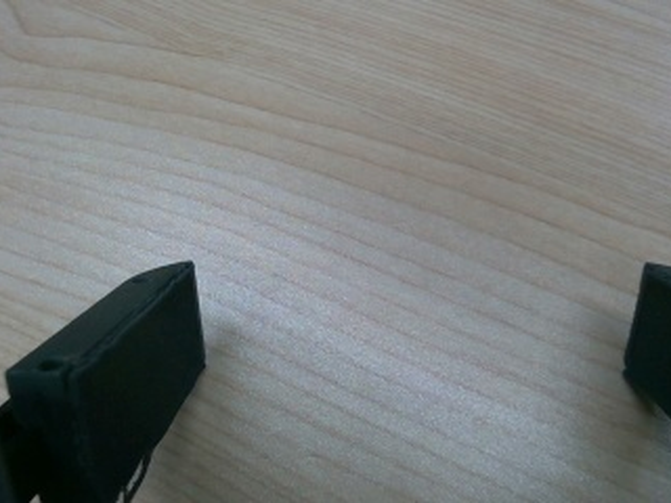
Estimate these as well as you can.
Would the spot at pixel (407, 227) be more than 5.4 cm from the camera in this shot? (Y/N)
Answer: Y
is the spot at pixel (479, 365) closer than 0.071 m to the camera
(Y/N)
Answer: N
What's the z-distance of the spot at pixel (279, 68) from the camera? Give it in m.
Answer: 0.140 m
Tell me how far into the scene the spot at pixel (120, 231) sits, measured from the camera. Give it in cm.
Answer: 11.8 cm
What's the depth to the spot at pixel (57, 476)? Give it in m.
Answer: 0.059 m
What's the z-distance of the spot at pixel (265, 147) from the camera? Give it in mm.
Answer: 126 mm
